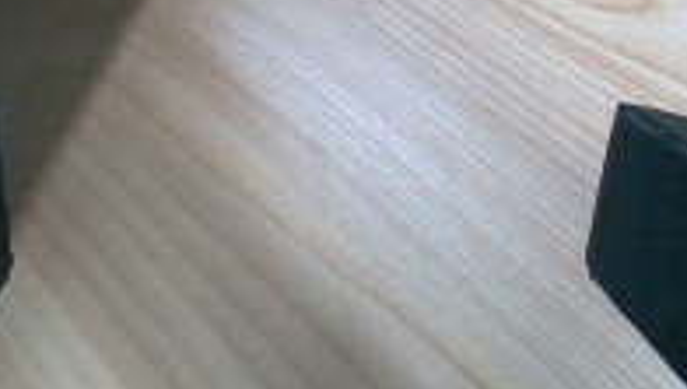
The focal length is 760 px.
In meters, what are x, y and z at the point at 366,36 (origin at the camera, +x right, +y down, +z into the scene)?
(0.005, -0.039, 0.187)

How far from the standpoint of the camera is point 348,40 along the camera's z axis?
0.612ft

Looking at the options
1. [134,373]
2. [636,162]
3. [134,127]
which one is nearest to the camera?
[636,162]

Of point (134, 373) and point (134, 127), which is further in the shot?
point (134, 127)

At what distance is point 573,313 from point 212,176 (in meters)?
0.080

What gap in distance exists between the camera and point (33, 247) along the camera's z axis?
167mm

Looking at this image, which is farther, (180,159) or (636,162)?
(180,159)

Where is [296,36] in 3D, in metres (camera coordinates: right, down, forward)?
(-0.012, -0.039, 0.187)

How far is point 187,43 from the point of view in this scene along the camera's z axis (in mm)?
187

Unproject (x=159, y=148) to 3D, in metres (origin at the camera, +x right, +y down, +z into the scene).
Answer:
(-0.043, -0.011, 0.176)

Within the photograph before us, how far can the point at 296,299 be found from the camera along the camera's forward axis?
0.162 meters

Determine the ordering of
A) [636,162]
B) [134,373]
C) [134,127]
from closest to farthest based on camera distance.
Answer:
[636,162] → [134,373] → [134,127]

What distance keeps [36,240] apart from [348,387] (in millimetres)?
76

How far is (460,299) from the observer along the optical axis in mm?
162

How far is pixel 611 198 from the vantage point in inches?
3.99

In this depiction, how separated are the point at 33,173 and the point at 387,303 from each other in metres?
0.087

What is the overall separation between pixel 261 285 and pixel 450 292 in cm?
3.9

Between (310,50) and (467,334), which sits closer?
(467,334)

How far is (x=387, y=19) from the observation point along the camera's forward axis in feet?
0.619

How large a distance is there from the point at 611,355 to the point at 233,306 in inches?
2.89

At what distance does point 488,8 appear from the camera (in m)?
0.189

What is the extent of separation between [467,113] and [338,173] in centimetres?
3.3

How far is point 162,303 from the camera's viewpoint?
16.2 cm
